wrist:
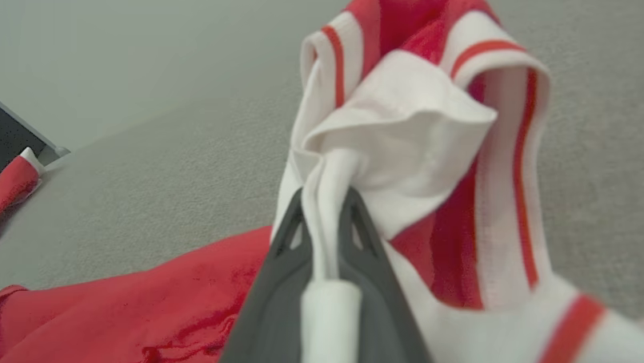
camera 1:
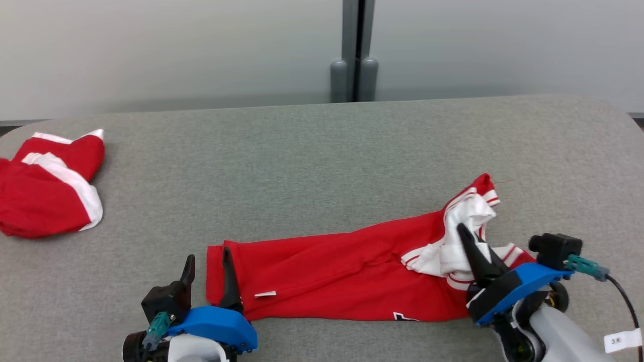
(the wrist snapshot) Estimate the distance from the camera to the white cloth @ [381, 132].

Around 89 millimetres

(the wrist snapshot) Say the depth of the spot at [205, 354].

Around 170 millimetres

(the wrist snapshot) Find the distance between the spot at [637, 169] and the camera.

Around 143 millimetres

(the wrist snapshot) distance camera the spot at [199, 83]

Around 784 millimetres

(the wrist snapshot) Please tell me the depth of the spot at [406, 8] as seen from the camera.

Around 105 millimetres

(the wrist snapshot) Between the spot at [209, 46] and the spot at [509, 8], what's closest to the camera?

The spot at [509, 8]

